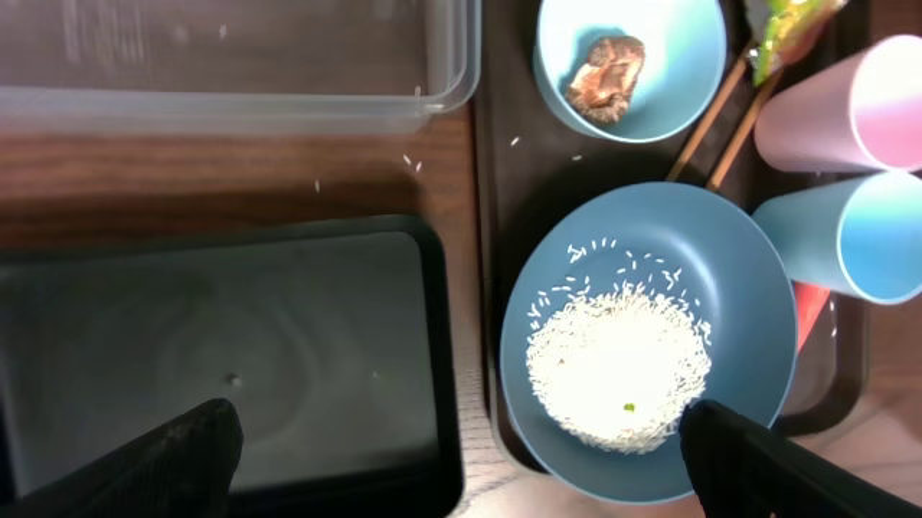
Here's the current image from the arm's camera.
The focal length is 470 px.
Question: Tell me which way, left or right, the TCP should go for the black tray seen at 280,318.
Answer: Confirmed: left.

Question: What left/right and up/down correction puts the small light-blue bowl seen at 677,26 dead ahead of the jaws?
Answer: About 139 mm to the right and 76 mm up.

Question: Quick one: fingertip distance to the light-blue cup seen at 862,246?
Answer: Close to 326 mm.

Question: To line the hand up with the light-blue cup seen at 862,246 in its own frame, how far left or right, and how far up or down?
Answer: The in-plane displacement from the gripper axis to the light-blue cup seen at 862,246 amounts to 254 mm to the right and 50 mm down.

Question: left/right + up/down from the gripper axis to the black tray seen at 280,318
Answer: The in-plane displacement from the gripper axis to the black tray seen at 280,318 amounts to 115 mm to the left and 90 mm down.

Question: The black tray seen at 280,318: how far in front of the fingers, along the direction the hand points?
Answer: 176 mm or so.

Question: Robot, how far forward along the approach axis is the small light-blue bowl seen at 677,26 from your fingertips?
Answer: 267 mm ahead.

